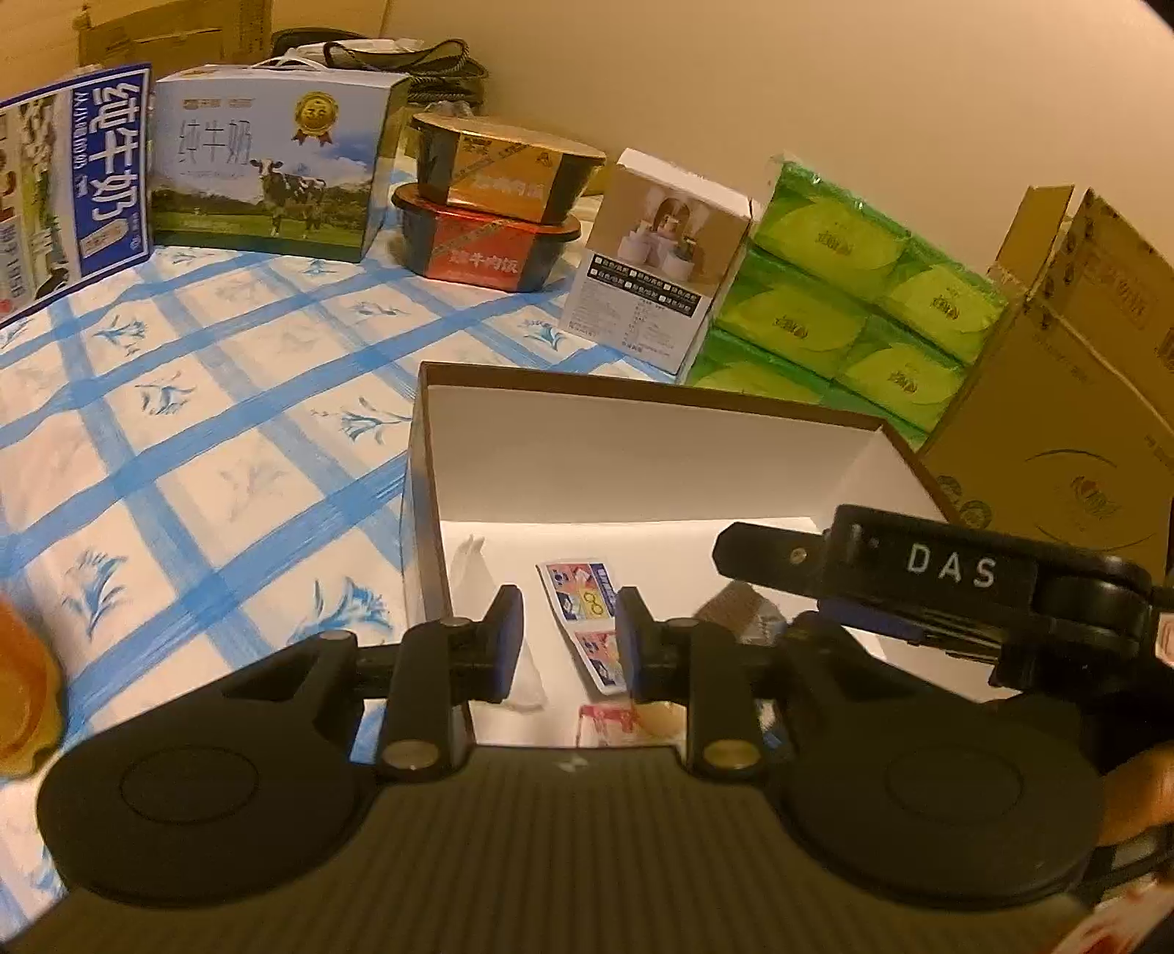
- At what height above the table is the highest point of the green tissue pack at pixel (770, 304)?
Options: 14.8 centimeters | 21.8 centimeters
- 14.8 centimeters
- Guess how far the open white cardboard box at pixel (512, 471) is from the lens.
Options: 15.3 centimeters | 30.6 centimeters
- 30.6 centimeters
